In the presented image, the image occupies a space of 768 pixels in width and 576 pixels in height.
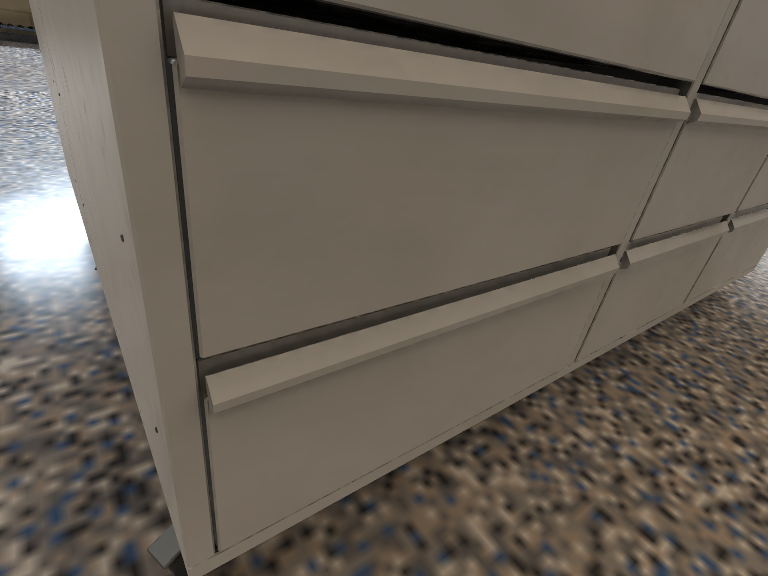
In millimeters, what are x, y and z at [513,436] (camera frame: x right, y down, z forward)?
(264, 303, 861)

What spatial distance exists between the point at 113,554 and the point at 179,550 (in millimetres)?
145

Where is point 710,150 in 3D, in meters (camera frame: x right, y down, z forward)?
(0.571, -0.240, 0.737)

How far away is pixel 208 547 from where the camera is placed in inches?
17.28

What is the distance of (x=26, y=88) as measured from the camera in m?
3.31

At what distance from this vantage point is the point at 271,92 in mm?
258

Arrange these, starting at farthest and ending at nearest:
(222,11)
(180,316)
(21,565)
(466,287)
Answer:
(21,565) > (466,287) > (180,316) > (222,11)

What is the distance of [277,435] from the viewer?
416 mm

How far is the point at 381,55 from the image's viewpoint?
289 mm

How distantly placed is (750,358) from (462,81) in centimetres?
143.8

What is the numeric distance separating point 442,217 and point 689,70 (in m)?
0.44

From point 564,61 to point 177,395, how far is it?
716 millimetres

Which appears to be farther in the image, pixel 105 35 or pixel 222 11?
pixel 222 11

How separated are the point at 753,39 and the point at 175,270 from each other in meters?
0.85

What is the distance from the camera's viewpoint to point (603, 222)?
62.2cm

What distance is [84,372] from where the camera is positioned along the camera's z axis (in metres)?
0.85

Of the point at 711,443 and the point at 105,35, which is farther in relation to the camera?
the point at 711,443

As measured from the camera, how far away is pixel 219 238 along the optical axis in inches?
11.23

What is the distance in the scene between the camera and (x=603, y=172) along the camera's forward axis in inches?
21.71

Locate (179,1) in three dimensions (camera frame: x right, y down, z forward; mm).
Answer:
(-109, -153, 225)

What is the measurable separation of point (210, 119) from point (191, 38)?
0.138 ft

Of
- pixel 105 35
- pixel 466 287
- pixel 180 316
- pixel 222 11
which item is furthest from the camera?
pixel 466 287

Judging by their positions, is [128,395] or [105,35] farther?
[128,395]
